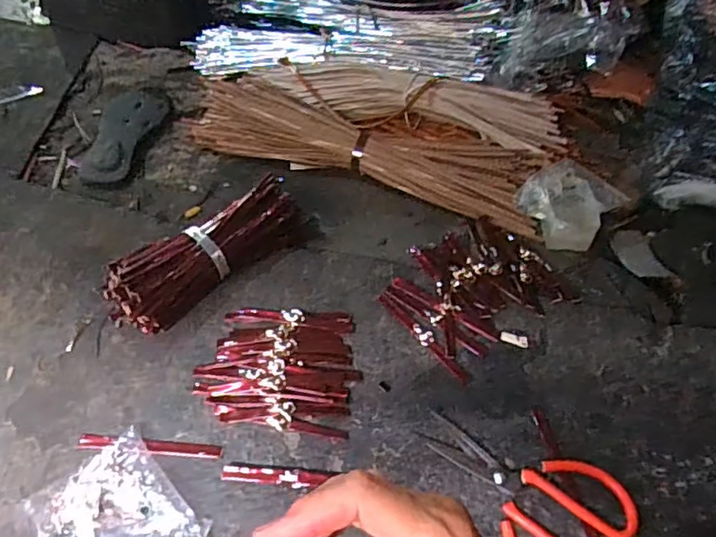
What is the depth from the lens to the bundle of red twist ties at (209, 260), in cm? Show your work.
Edge pixels: (109, 315), (298, 209)
True size across the view ≈ 26.7 cm
Size in the image = √((298 - 109)² + (315 - 209)²) = 217 px
Focal length ≈ 570 px
Distance from the camera = focal length × true size / size in the image = 570 × 26.7 / 217 = 70.1 cm
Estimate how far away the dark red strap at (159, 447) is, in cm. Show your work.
Edge pixels: (78, 440), (221, 452)
True size across the view ≈ 15.0 cm
Size in the image = √((221 - 78)² + (452 - 440)²) = 144 px
Distance from the camera = focal length × true size / size in the image = 570 × 15.0 / 144 = 59.4 cm
